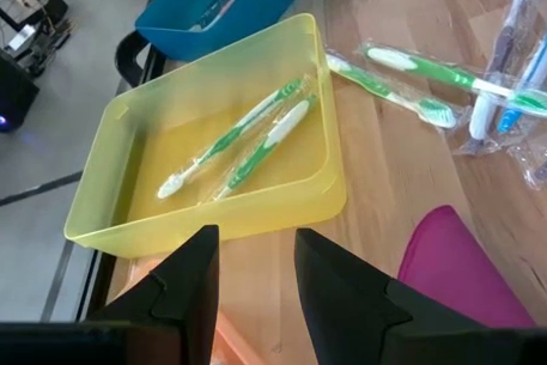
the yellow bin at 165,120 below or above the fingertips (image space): Above.
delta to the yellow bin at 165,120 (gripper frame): Left: 8.6 cm / down: 3.3 cm / forward: 37.0 cm.
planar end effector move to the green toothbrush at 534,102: Right: 17.9 cm / up: 2.1 cm.
